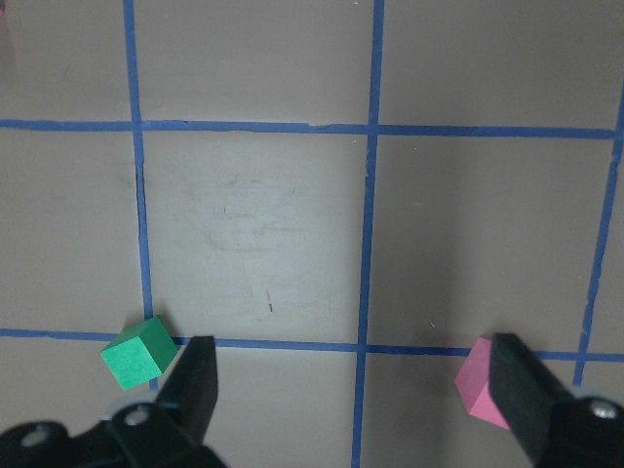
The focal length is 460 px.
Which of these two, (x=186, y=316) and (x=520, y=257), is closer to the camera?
(x=520, y=257)

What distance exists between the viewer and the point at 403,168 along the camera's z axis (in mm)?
458

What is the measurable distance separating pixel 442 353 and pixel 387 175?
8.13 inches

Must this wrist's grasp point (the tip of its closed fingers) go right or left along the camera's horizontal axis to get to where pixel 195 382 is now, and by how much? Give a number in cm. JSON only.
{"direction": "left", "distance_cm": 4.4}

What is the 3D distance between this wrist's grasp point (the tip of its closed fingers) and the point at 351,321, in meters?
0.345

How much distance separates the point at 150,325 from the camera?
494 millimetres

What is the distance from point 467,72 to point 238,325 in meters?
0.352

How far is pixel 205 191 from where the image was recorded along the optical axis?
474 mm

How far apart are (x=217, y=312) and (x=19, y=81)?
0.311 m

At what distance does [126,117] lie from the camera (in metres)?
0.461

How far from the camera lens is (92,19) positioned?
1.447 ft

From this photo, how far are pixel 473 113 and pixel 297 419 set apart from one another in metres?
0.386

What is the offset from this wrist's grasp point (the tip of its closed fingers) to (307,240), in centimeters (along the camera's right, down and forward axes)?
(-2.4, -3.0, 32.1)

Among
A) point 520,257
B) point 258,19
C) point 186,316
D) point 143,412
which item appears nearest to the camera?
point 143,412

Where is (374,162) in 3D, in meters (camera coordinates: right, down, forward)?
(0.055, -0.071, 0.459)

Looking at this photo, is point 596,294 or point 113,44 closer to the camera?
point 113,44

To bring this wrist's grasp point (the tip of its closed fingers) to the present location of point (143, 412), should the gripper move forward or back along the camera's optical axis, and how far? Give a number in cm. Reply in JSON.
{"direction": "back", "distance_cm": 6.0}

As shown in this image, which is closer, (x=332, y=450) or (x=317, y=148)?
(x=317, y=148)

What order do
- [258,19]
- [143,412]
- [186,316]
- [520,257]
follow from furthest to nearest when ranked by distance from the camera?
1. [186,316]
2. [520,257]
3. [258,19]
4. [143,412]

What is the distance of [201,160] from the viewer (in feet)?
1.532

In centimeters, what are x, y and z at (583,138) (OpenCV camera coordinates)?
(25.7, -9.1, 44.3)

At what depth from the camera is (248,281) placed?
0.495m

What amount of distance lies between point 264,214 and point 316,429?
26.1 centimetres

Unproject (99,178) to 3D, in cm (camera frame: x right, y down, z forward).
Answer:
(-23.0, -5.6, 47.7)

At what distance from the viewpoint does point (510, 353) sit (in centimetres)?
12.8

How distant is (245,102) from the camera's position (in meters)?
0.452

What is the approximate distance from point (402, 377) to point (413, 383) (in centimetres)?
1.5
